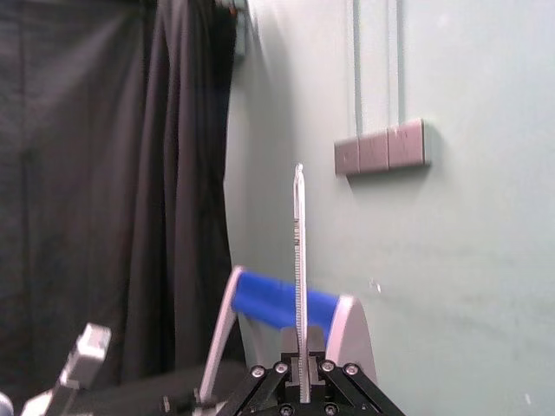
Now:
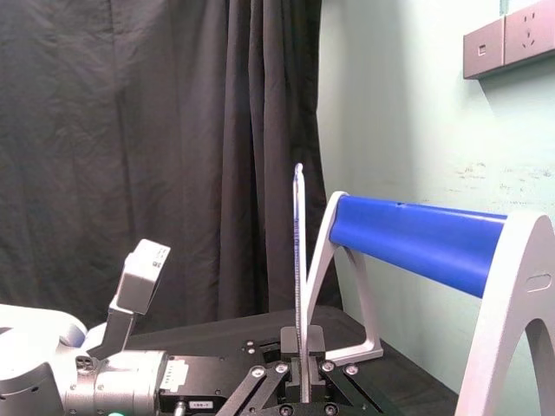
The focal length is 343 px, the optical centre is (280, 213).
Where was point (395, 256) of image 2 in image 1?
[279, 323]
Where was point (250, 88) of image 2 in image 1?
[164, 162]
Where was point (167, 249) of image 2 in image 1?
[110, 332]
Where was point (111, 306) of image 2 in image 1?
[60, 382]
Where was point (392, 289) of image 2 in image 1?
hidden
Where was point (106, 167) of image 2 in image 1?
[1, 226]
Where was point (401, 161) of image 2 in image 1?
[294, 230]
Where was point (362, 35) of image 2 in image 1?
[263, 122]
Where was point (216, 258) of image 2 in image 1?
[122, 319]
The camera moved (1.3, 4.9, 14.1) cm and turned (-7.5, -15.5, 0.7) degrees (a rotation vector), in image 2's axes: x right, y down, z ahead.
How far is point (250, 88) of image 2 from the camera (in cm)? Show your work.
Match in image 1: (164, 162)
Lens distortion: small
Corrected for the turn = (164, 162) rotated by (7.5, 15.5, -0.7) degrees = (258, 119)
Shift in y = 119 − 88 = 31 px
Pixels from centre = 119 − 213 = -94 px
Depth = (focal length × move down − pixels from centre × move ahead) / shift = (343 × 4.9 − (-94) × 14.1) / 31 = (1680.7 − (-1325.4)) / 31 = 3006.1 / 31 = 97.0 cm
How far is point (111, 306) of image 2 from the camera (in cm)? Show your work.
Match in image 1: (60, 382)
Lens distortion: small
Corrected for the turn = (60, 382) rotated by (7.5, 15.5, -0.7) degrees = (183, 315)
Shift in x = 183 − 111 = 72 px
Pixels from centre = 183 − 280 = -97 px
Depth = (focal length × move right − pixels from centre × move ahead) / shift = (343 × 1.3 − (-97) × 14.1) / 72 = (445.9 − (-1367.7)) / 72 = 1813.6 / 72 = 25.2 cm
